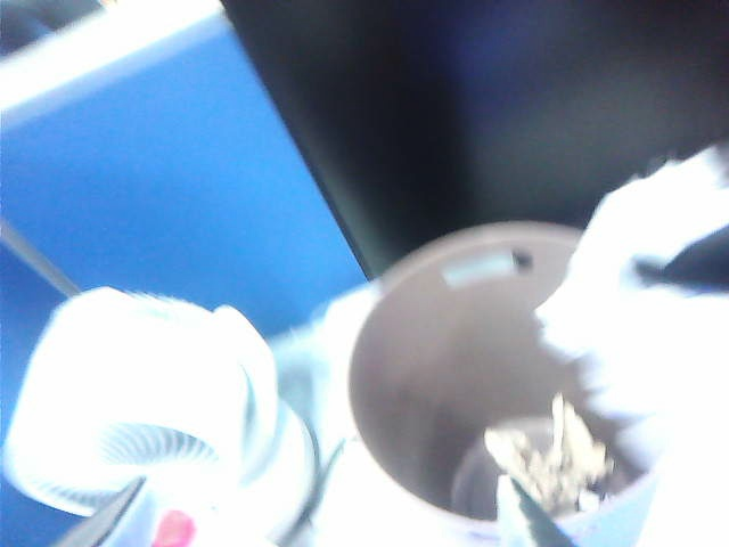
the spot at column 300, row 25 vs the spot at column 114, row 414 closest ... the spot at column 300, row 25
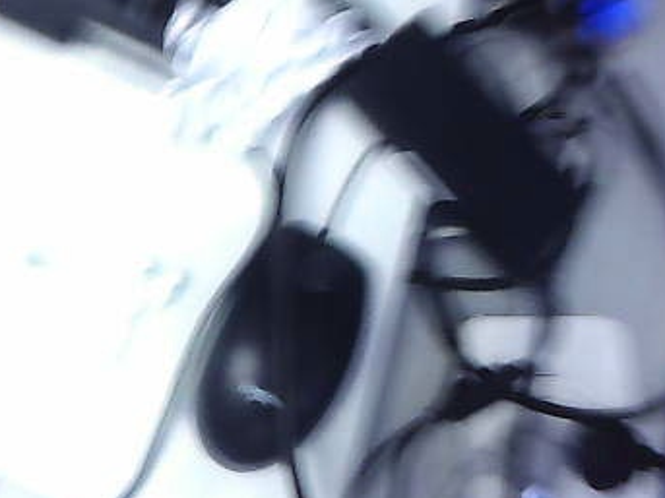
the spot at column 396, row 332 vs the spot at column 609, row 241 closest ... the spot at column 396, row 332
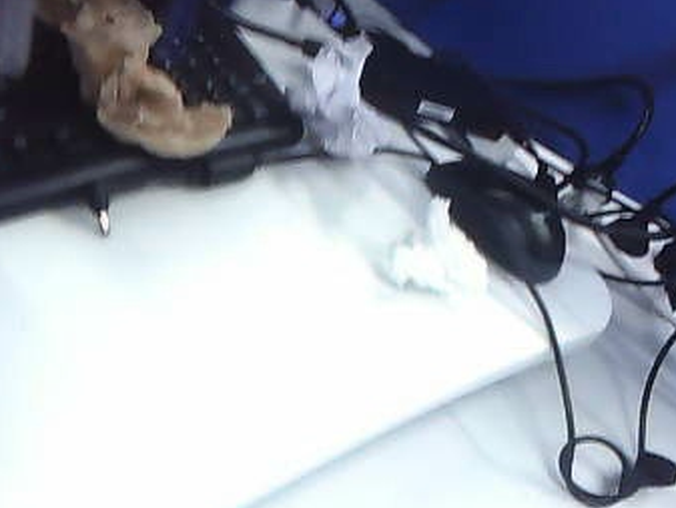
the spot at column 574, row 17 vs the small white paper ball seen at column 432, row 251 closest ... the small white paper ball seen at column 432, row 251
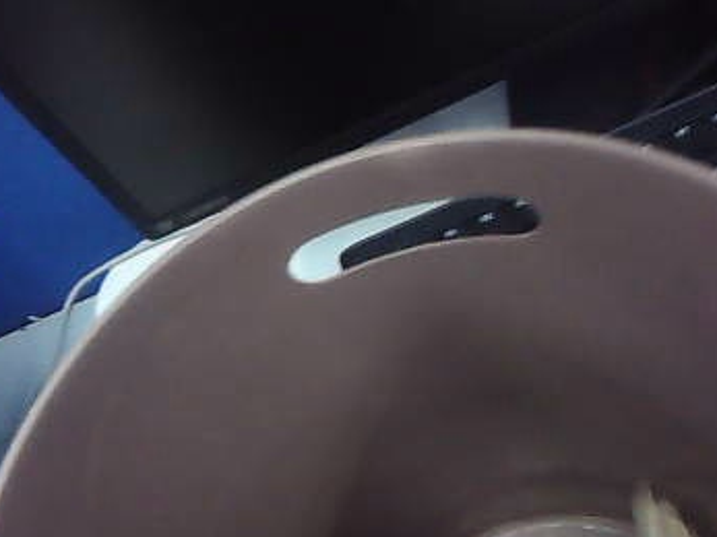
the spot at column 273, row 133 vs the trash can seen at column 224, row 531 closest ... the trash can seen at column 224, row 531
